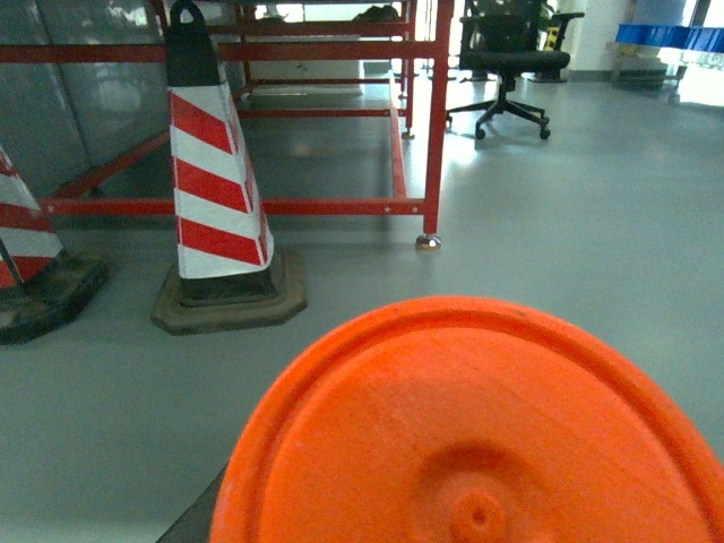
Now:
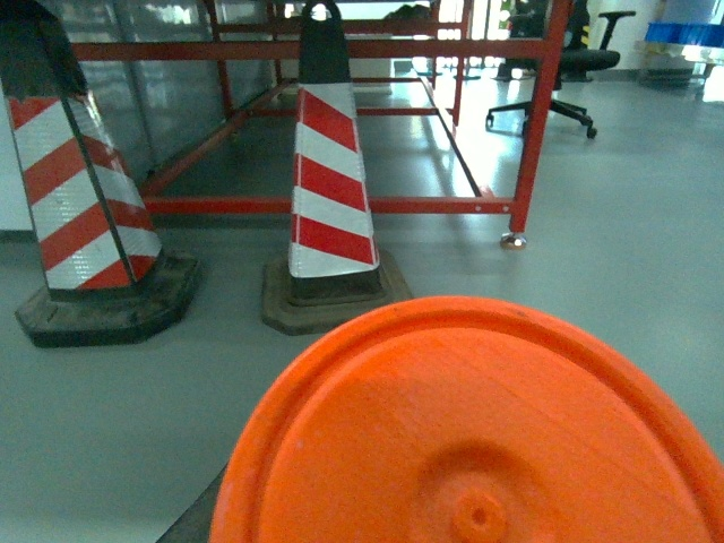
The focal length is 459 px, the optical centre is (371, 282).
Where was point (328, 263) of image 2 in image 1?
[215, 264]
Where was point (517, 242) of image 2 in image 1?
[432, 243]
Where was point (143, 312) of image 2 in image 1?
[27, 313]
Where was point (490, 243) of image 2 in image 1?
[403, 244]
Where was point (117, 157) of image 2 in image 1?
[0, 159]
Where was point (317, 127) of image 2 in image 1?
[188, 129]
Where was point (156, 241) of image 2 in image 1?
[55, 242]
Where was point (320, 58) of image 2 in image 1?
[185, 61]
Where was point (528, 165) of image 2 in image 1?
[435, 164]
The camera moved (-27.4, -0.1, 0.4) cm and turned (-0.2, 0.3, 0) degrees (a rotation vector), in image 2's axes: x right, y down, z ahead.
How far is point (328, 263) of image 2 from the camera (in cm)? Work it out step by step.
In image 1: (215, 264)
Lens distortion: small
Without the rotation = (215, 264) rotated by (0.2, -0.3, 0) degrees = (212, 262)
Disparity in x = 212 - 328 = -116 px
Pixels from centre = 212 - 371 = -159 px
Depth = (focal length * move right - pixels from centre * move ahead) / disparity = (459 * (-27.4) - (-159) * 0.4) / (-116) = (-12576.6 - (-63.6)) / (-116) = -12513 / (-116) = 107.9 cm
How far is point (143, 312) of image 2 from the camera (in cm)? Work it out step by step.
In image 1: (27, 313)
Lens distortion: small
Without the rotation = (27, 313) rotated by (0.2, -0.3, 0) degrees = (23, 312)
Disparity in x = 23 - 143 = -120 px
Pixels from centre = 23 - 371 = -348 px
Depth = (focal length * move right - pixels from centre * move ahead) / disparity = (459 * (-27.4) - (-348) * 0.4) / (-120) = (-12576.6 - (-139.2)) / (-120) = -12437.4 / (-120) = 103.6 cm
